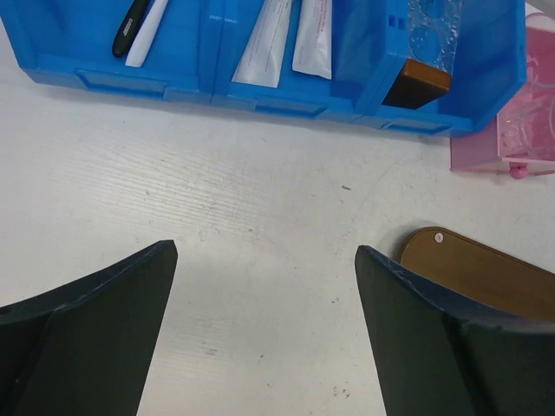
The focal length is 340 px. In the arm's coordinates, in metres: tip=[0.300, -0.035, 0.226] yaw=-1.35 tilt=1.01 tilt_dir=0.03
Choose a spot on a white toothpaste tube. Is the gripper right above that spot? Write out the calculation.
White toothpaste tube: at (313, 47)
Spot straight below the gripper: (212, 247)
Offset right in the picture: about 0.101 m
Offset up in the picture: about 0.221 m
Picture right, in the arm's axes = (cos(yaw), sin(yaw)) = (cos(-1.35), sin(-1.35)) = (0.219, -0.976)
Picture up, in the arm's axes = (-sin(yaw), cos(yaw)) = (0.976, 0.219)
Move = offset right * picture right + offset up * picture up = 0.101 * (0.219, -0.976) + 0.221 * (0.976, 0.219) = (0.238, -0.050) m
Goal = tip + move = (0.300, -0.035) + (0.238, -0.050) = (0.538, -0.085) m
Distance to move = sqrt(0.238^2 + (-0.050)^2) = 0.243 m
Lined up (within 0.02 m)? 0.243 >= 0.02, so no
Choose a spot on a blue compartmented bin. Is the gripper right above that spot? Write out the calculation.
Blue compartmented bin: at (61, 38)
Spot straight below the gripper: (212, 247)
Offset right in the picture: about -0.146 m
Offset up in the picture: about 0.189 m
Picture right, in the arm's axes = (cos(yaw), sin(yaw)) = (cos(-1.35), sin(-1.35)) = (0.219, -0.976)
Picture up, in the arm's axes = (-sin(yaw), cos(yaw)) = (0.976, 0.219)
Move = offset right * picture right + offset up * picture up = -0.146 * (0.219, -0.976) + 0.189 * (0.976, 0.219) = (0.152, 0.184) m
Goal = tip + move = (0.300, -0.035) + (0.152, 0.184) = (0.452, 0.149) m
Distance to move = sqrt(0.152^2 + 0.184^2) = 0.239 m
Lined up (within 0.02 m)? 0.239 >= 0.02, so no
